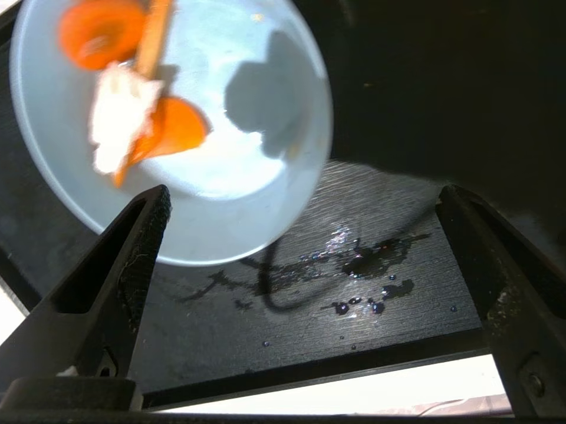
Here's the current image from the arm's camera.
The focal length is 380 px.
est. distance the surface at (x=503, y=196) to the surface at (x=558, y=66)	58mm.
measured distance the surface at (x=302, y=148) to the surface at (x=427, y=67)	64mm.
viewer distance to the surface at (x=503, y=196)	182mm.
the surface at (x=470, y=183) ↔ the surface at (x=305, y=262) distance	94mm.
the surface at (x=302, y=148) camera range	175mm.
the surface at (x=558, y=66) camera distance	157mm.
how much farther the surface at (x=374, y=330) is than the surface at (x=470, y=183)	46mm.
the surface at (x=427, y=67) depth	164mm.
